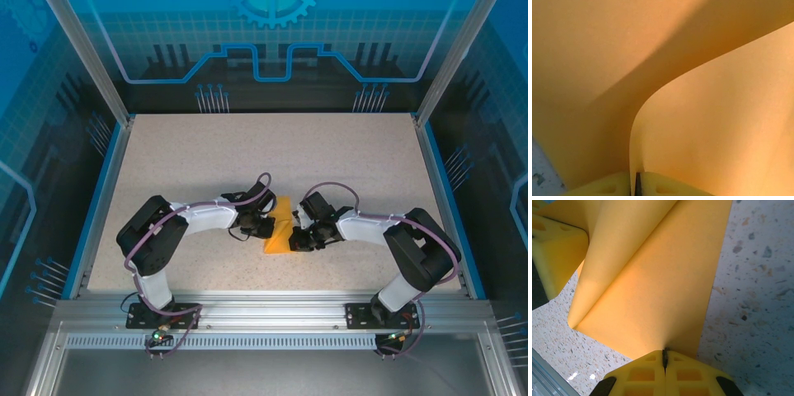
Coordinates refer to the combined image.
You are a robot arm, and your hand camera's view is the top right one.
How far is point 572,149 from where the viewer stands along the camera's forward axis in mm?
85

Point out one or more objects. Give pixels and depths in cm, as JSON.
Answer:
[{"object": "sheet", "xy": [615, 0], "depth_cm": 8.0}]

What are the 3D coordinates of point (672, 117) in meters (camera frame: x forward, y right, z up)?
(0.092, 0.002, -0.005)

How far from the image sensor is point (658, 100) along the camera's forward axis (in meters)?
0.089

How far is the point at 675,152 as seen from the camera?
0.095 metres

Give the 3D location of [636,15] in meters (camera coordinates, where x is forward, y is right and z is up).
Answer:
(0.082, -0.007, 0.022)

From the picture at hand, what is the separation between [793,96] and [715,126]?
3.1cm

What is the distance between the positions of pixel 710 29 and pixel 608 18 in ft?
0.098

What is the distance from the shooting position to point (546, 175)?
0.086m

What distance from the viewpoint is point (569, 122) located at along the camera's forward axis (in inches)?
3.27

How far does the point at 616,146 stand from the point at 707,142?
0.028 m

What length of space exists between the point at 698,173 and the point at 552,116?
4.7 centimetres

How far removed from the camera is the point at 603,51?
3.21 inches

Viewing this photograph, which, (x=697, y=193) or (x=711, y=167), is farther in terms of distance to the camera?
(x=711, y=167)

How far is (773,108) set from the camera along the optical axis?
104mm

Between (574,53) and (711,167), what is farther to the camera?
(711,167)

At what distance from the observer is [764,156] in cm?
10.9
